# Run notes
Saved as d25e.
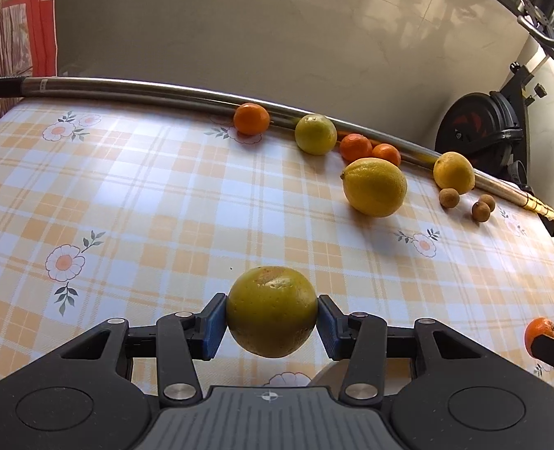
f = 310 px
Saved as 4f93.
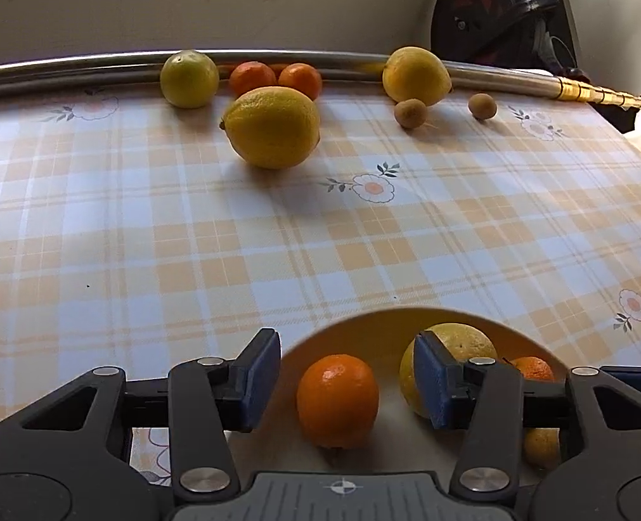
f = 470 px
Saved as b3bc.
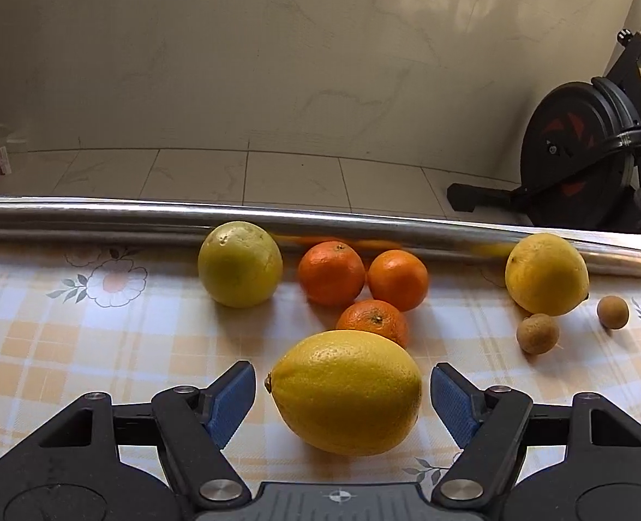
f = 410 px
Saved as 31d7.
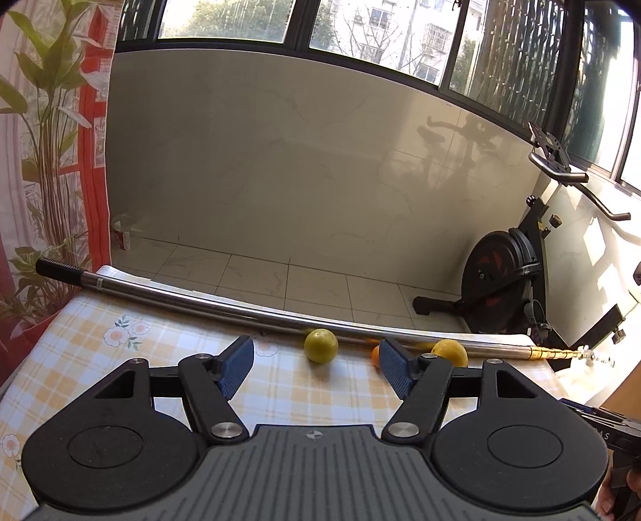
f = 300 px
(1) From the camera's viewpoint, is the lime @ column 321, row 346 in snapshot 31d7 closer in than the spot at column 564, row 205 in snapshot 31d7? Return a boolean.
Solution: true
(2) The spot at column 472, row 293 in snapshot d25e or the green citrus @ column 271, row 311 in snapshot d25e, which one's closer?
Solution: the green citrus @ column 271, row 311 in snapshot d25e
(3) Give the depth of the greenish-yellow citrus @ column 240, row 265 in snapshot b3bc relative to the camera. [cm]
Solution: roughly 20.2cm
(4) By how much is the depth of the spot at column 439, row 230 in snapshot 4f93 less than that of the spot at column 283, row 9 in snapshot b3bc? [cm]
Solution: 62.2cm
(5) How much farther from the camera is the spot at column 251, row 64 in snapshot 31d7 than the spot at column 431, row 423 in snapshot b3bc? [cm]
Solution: 80.5cm
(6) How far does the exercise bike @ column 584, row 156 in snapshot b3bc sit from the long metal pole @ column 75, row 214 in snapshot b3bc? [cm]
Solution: roughly 107.3cm
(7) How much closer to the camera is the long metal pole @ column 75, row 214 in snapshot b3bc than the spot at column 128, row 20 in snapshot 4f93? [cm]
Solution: 88.8cm
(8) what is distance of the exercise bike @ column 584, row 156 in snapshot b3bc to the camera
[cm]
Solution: roughly 86.3cm
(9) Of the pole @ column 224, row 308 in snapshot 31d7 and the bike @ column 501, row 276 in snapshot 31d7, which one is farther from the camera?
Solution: the bike
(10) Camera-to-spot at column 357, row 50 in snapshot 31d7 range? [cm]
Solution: roughly 105.7cm
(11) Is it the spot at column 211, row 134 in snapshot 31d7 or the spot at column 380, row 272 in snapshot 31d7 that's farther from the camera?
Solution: the spot at column 380, row 272 in snapshot 31d7
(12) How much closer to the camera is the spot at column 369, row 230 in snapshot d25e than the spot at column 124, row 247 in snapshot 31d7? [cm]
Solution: 95.8cm
